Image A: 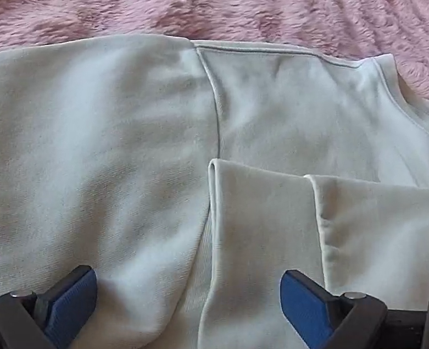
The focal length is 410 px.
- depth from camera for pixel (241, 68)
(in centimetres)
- Around 29.4cm.
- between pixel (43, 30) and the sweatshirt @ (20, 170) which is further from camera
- Pixel (43, 30) is further away.
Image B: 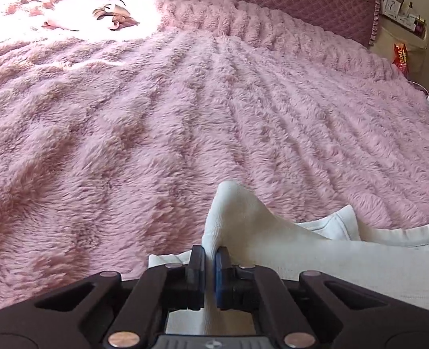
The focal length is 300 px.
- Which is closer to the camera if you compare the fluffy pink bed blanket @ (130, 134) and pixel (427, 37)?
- It looks like the fluffy pink bed blanket @ (130, 134) is nearer.
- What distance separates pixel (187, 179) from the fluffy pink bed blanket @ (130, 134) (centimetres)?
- Estimated: 10.0cm.
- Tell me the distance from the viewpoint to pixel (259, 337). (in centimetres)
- Maybe 6.0cm.
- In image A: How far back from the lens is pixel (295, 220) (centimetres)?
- Looks like 20.1cm.
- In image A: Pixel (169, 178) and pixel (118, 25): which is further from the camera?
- Pixel (118, 25) is further away.
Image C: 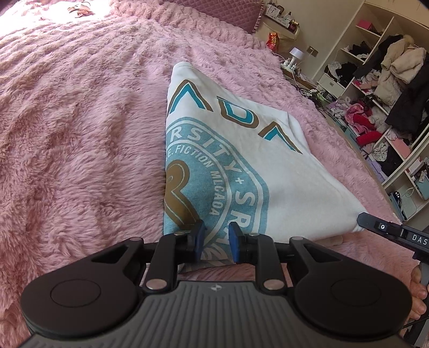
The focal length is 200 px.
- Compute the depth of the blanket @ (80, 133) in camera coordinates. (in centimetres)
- Roughly 18.5cm.
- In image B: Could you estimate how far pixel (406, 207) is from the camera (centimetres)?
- Looks like 35.5cm.
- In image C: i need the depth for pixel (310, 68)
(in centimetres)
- That's 217.2cm.
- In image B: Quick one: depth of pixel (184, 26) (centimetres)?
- Its depth is about 114.1cm.
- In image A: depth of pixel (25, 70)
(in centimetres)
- The depth is 22.4cm.
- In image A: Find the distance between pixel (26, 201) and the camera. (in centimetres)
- Close to 17.0cm.
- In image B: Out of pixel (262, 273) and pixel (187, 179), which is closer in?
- That's pixel (262, 273).
